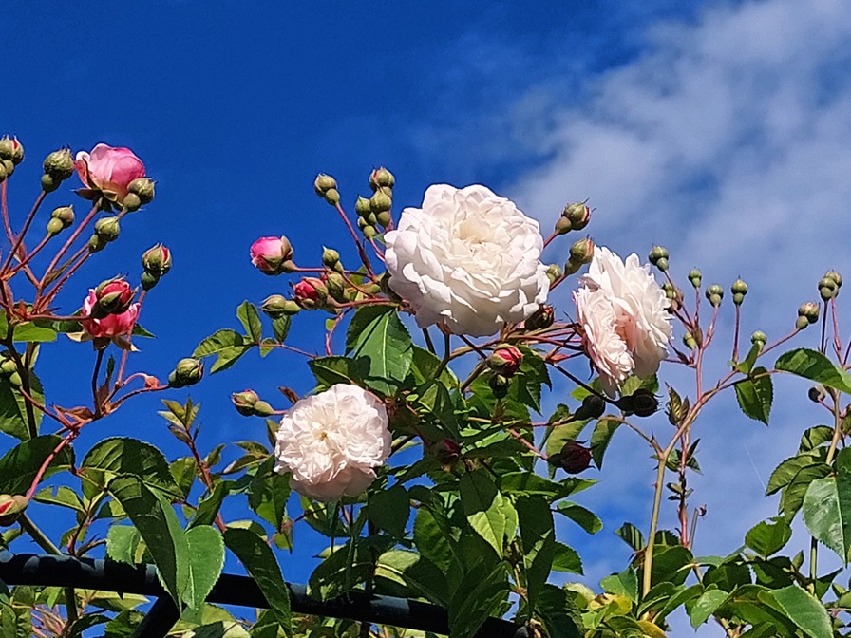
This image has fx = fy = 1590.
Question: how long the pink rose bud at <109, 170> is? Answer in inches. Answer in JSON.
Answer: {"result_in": 1.0}

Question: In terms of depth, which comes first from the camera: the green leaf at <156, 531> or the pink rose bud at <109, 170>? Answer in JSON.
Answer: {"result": "green leaf"}

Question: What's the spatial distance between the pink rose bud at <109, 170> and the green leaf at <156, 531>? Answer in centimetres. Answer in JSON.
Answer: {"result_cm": 15.3}

